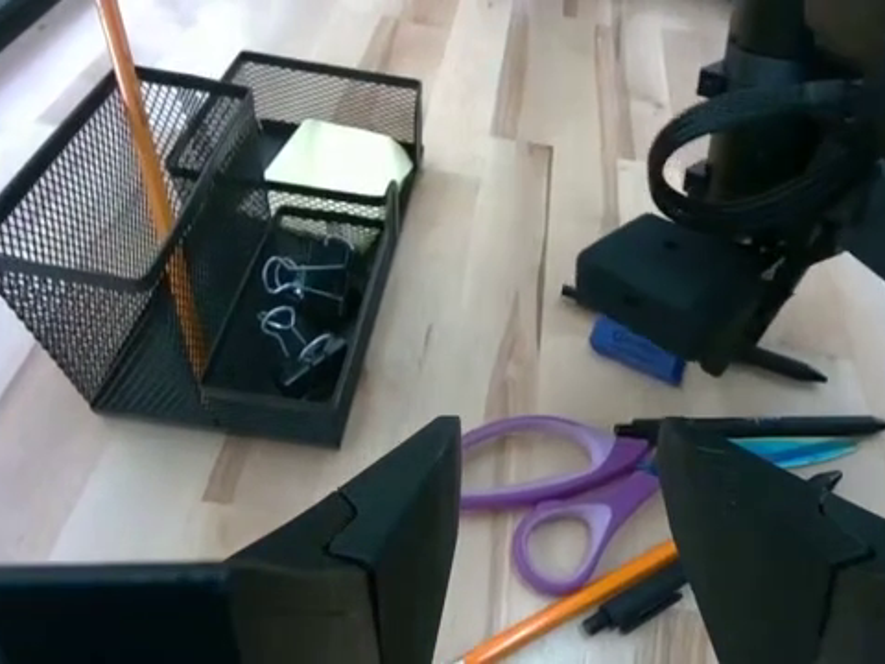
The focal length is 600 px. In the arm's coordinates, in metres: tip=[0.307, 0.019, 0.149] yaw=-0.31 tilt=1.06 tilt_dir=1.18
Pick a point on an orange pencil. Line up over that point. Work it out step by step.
Orange pencil: pixel (146, 166)
Going straight down, the gripper lands at: (484, 640)
Gap right in the picture: about -0.143 m
Gap up in the picture: about 0.142 m
Picture right, in the arm's axes = (cos(yaw), sin(yaw)) = (cos(-0.31), sin(-0.31)) = (0.952, -0.305)
Picture up, in the arm's axes = (-sin(yaw), cos(yaw)) = (0.305, 0.952)
Move = gap right * picture right + gap up * picture up = -0.143 * (0.952, -0.305) + 0.142 * (0.305, 0.952) = (-0.093, 0.179) m
Goal = tip + move = (0.307, 0.019) + (-0.093, 0.179) = (0.214, 0.198) m
Distance to move = sqrt((-0.093)^2 + 0.179^2) = 0.202 m
Lined up before moving (within 0.02 m)? 0.202 >= 0.02, so no
